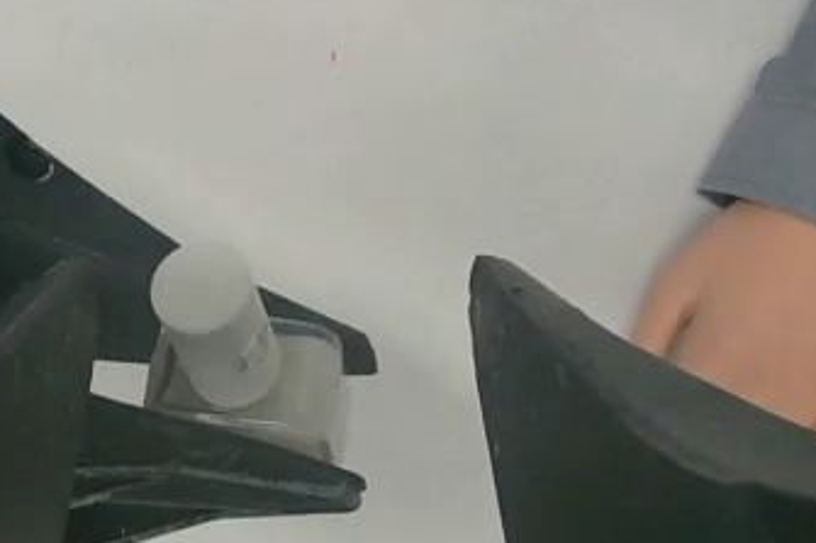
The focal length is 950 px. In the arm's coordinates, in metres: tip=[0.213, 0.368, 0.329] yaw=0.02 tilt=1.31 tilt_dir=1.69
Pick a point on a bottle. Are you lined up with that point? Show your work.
Bottle: pixel (242, 371)
Going straight down, the gripper lands at: (281, 282)
Gap right in the image: about -0.010 m
Gap up in the image: about -0.012 m
Image right, in the arm's axes = (cos(yaw), sin(yaw)) = (cos(0.02), sin(0.02)) = (1.000, 0.020)
Image up, in the arm's axes = (-sin(yaw), cos(yaw)) = (-0.020, 1.000)
Move = gap right * image right + gap up * image up = -0.010 * (1.000, 0.020) + (-0.012) * (-0.020, 1.000) = (-0.010, -0.012) m
New position = tip + move = (0.213, 0.368) + (-0.010, -0.012) = (0.203, 0.356) m
Distance to move = sqrt((-0.010)^2 + (-0.012)^2) = 0.016 m
Lined up (within 0.02 m)? 0.016 < 0.02, so yes
